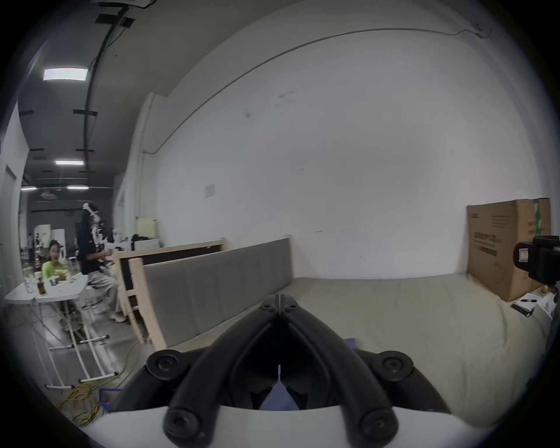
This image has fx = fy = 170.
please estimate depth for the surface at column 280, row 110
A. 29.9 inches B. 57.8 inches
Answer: B. 57.8 inches
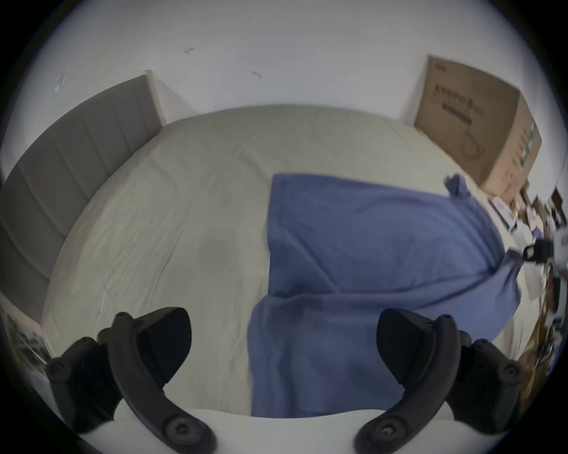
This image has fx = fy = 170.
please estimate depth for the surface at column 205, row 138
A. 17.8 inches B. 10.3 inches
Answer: A. 17.8 inches
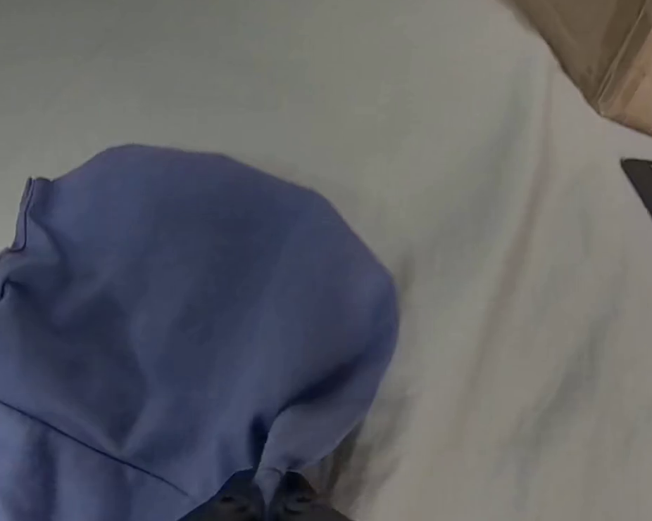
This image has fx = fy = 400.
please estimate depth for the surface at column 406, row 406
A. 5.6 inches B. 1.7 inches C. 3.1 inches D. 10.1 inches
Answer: A. 5.6 inches
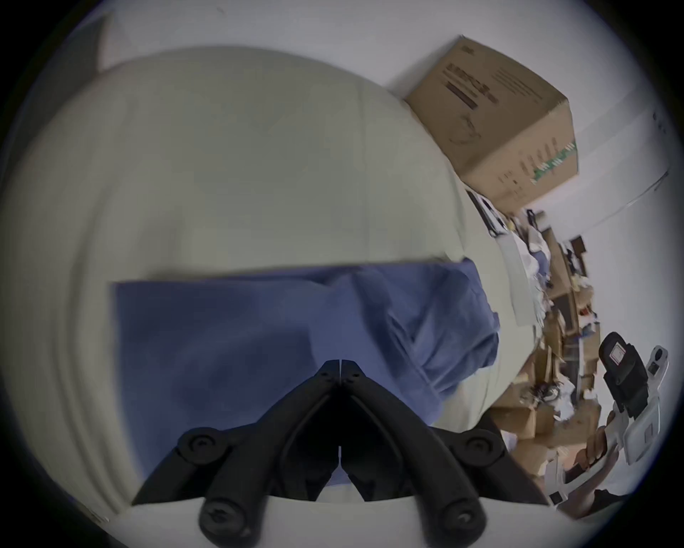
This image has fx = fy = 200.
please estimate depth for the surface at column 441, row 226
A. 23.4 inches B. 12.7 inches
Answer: B. 12.7 inches
